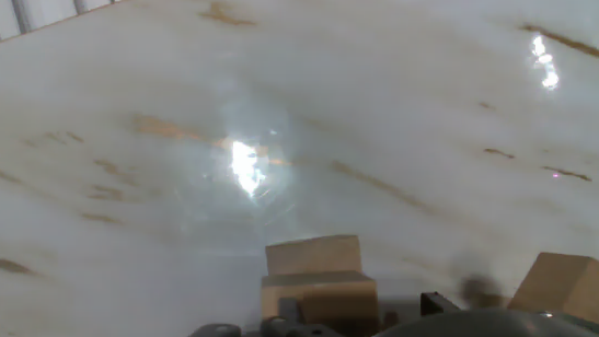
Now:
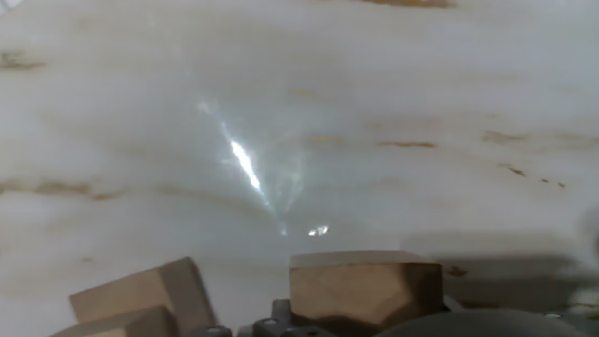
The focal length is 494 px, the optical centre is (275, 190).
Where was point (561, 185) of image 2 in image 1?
out of view
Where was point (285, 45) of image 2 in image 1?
[474, 61]
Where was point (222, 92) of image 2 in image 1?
[409, 90]
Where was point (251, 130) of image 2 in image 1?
[429, 130]
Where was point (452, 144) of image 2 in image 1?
out of view
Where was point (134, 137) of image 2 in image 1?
[317, 113]
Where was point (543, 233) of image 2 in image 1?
out of view
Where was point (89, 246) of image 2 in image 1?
[253, 205]
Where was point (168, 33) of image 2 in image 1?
[369, 25]
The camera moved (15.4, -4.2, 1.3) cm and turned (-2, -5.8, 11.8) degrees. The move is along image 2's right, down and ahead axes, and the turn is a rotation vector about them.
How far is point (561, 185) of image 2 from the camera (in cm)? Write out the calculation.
Match in image 1: out of view, so can't triangulate
Estimated depth ~ 31.9 cm
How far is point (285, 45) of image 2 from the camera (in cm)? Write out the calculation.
Match in image 1: (474, 61)
Lens distortion: small
Without the rotation = (474, 61) rotated by (2, 5.8, -11.8) degrees = (502, -9)
Parallax in x = 502 - 285 = 217 px
Pixels from centre = 502 - 275 = 227 px
Depth = (focal length * move right - pixels from centre * move ahead) / parallax = (494 * 15.4 - 227 * 1.3) / 217 = (7607.6 - 295.1) / 217 = 7312.5 / 217 = 33.7 cm
